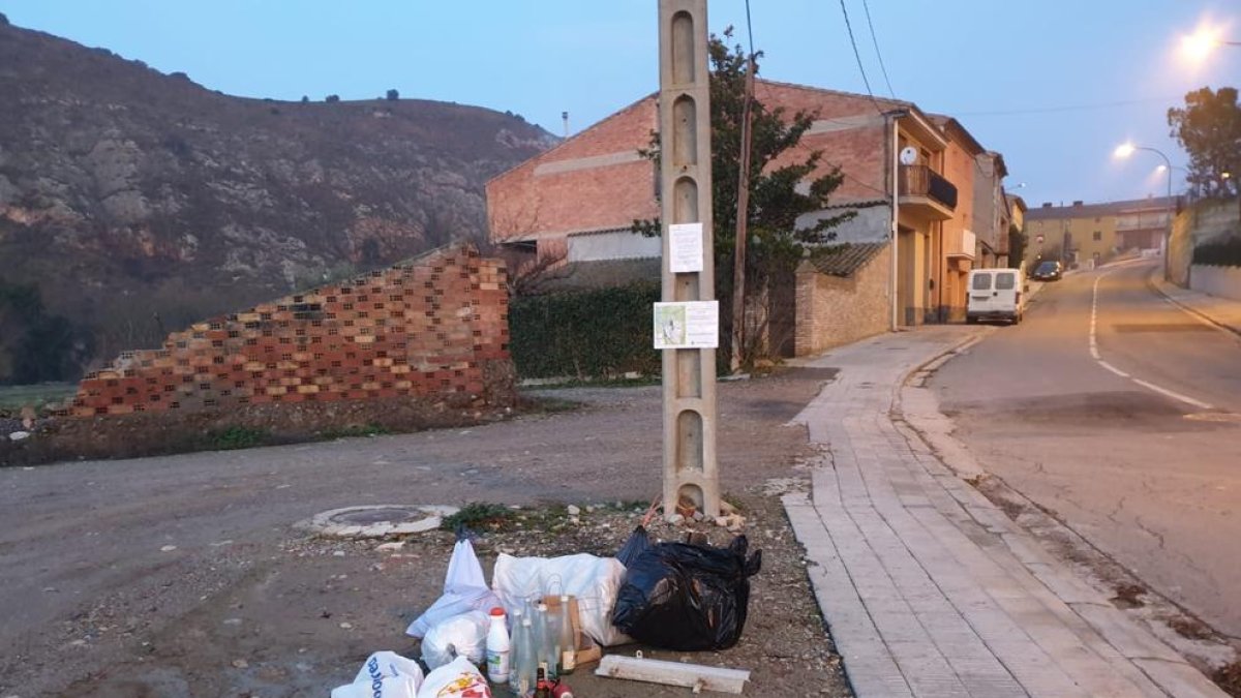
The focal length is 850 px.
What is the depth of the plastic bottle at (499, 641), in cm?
353.3
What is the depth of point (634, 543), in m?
4.37
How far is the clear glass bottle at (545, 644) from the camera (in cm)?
366.4
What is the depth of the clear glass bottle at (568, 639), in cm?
375.8
